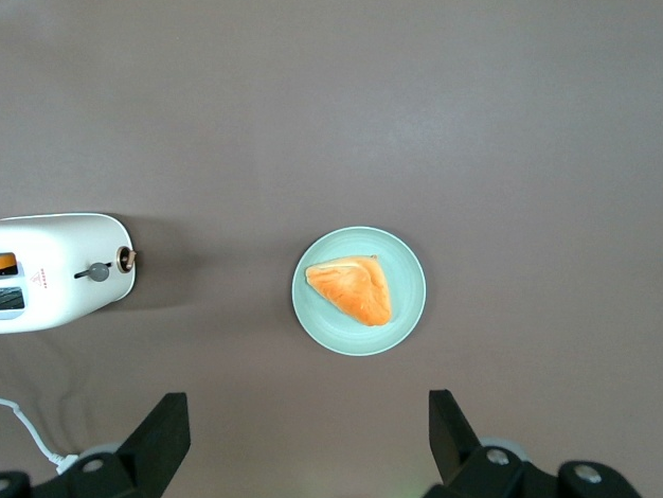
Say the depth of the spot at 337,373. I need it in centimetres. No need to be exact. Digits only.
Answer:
65
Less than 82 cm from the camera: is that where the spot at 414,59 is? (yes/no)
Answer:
yes
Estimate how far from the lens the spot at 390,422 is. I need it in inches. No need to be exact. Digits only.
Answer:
26
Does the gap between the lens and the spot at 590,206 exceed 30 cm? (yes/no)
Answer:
yes
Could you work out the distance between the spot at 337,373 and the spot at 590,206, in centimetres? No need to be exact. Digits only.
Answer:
46
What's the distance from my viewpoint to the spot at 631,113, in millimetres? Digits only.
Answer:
573
